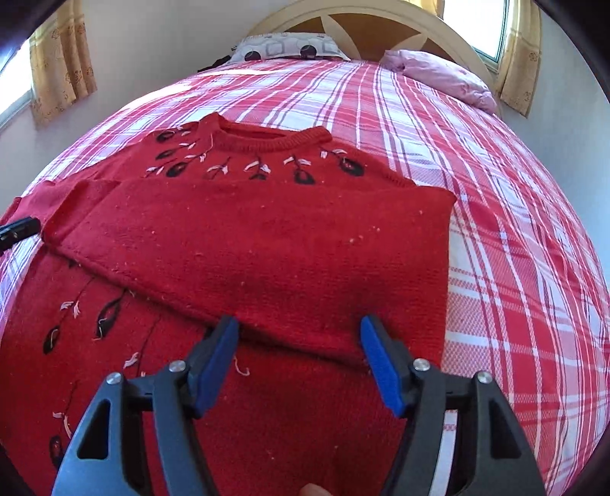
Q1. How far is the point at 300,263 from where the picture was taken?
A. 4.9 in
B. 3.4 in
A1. A. 4.9 in

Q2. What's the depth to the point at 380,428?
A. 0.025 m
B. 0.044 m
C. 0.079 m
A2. C. 0.079 m

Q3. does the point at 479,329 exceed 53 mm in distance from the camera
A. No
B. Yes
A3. B. Yes

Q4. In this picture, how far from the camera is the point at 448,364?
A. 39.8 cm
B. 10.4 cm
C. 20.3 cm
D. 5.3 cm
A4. B. 10.4 cm

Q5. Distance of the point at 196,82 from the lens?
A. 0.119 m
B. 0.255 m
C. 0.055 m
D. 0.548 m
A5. D. 0.548 m

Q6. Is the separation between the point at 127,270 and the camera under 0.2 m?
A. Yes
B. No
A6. A. Yes

